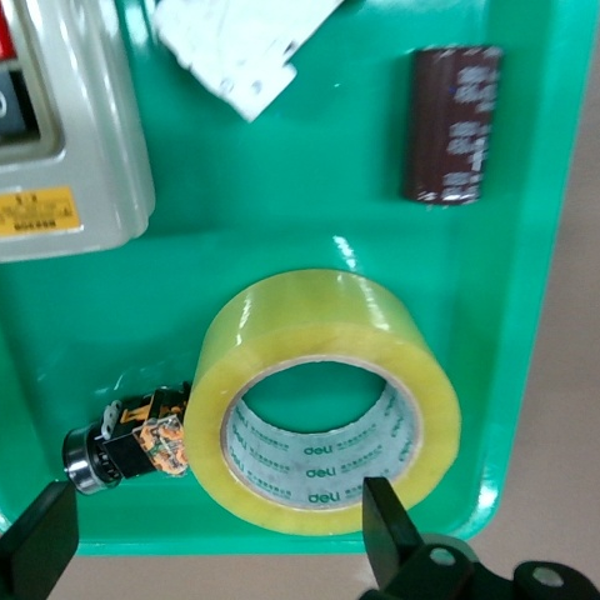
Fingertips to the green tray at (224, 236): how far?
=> 10.3 centimeters.
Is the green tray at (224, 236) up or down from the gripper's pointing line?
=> Up.
